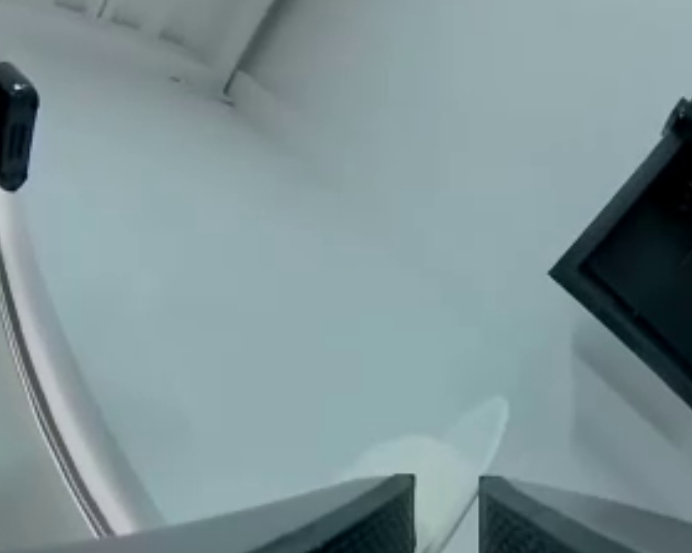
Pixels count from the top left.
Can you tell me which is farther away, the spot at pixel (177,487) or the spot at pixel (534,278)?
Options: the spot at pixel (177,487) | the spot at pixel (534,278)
the spot at pixel (534,278)

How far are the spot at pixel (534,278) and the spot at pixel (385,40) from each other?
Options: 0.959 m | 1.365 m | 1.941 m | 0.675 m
0.959 m

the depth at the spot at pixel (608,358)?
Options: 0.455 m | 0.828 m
0.828 m

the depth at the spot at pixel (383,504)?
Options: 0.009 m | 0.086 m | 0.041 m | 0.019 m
0.086 m

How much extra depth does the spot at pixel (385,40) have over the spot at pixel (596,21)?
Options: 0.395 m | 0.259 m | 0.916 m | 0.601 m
0.395 m

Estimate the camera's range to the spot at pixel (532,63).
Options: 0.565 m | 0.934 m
0.934 m

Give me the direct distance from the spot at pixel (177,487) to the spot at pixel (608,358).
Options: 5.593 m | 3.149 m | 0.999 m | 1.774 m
0.999 m

